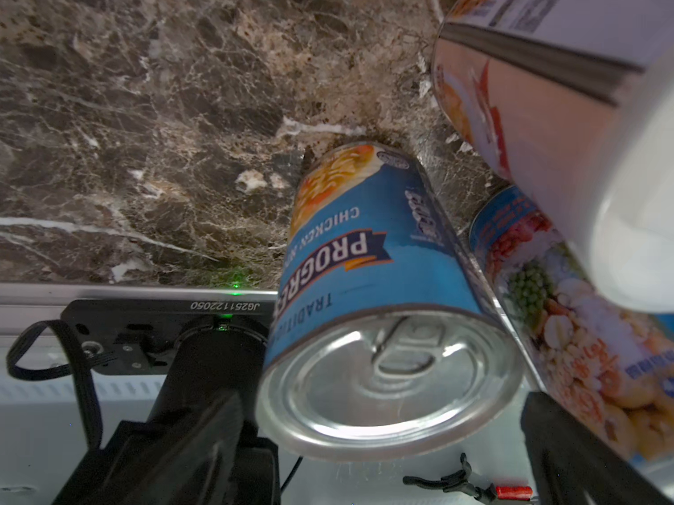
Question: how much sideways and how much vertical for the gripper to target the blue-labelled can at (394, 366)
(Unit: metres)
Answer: 0.004 m to the right, 0.011 m up.

